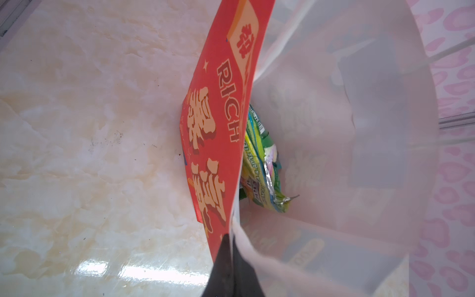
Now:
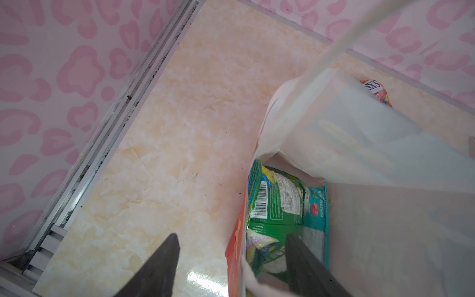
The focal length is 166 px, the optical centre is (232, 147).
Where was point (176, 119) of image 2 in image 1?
[82, 61]
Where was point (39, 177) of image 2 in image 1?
out of view
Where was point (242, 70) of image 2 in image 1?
[174, 14]
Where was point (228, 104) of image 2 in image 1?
[159, 51]
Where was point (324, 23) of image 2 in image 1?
out of view
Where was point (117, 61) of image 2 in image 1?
out of view
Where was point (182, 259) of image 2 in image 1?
[108, 239]
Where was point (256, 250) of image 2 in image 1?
moved
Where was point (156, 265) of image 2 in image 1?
on the gripper
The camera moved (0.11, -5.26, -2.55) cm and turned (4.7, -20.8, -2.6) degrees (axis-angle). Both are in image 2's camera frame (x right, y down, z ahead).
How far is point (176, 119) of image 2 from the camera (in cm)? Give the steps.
Match in image 1: (82, 61)
Lens distortion: small, but non-square pixels can throw off triangulation
Depth by eye ≈ 36.3 cm
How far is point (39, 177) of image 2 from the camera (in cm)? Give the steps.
Match in image 1: out of view, so can't triangulate
Depth by eye ≈ 31.3 cm
